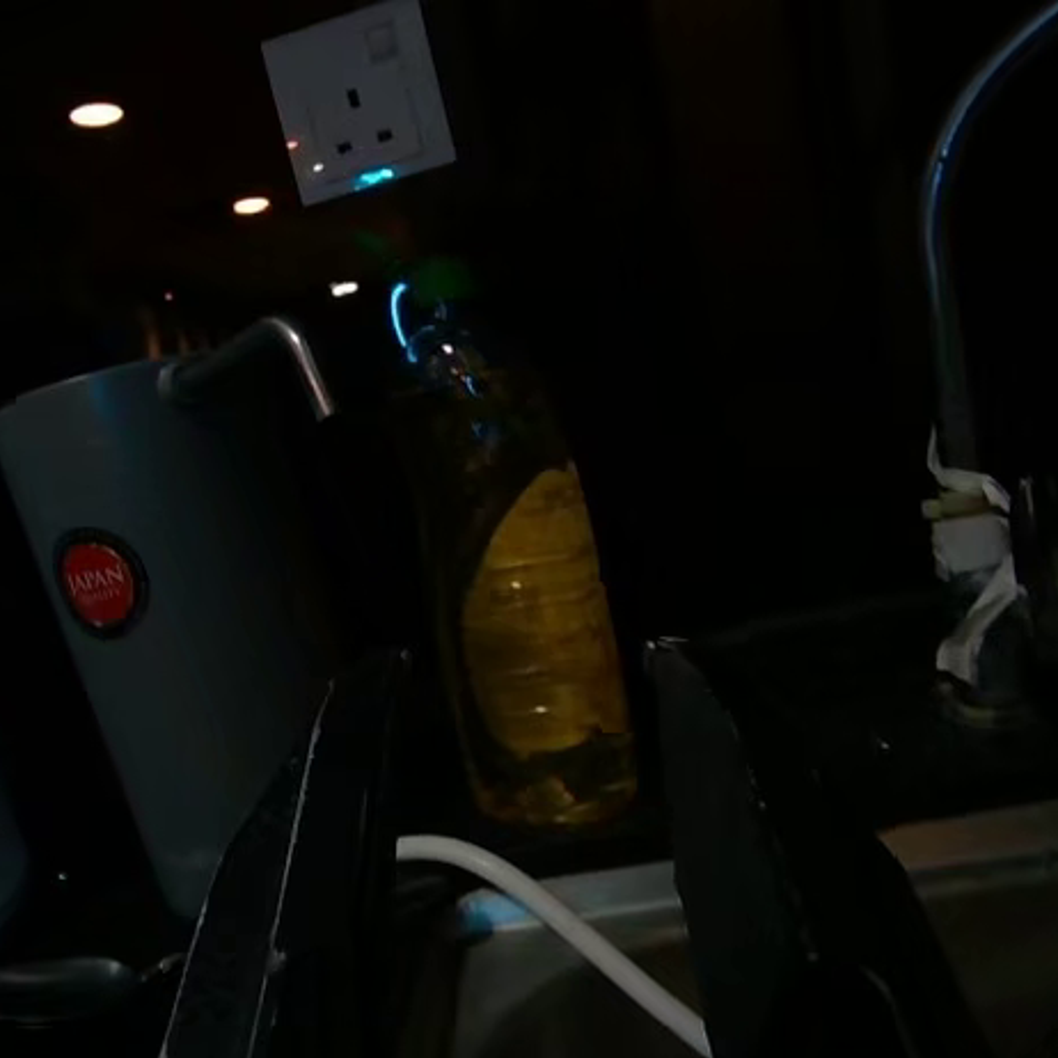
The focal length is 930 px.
Prompt: Ignore everything else; how wide is the yellow bottle?
A: 8 cm B: 24 cm C: 14 cm
Response: A: 8 cm

Prompt: Give me the longest visible dimension of the yellow bottle.
A: 23 cm B: 36 cm
Response: A: 23 cm

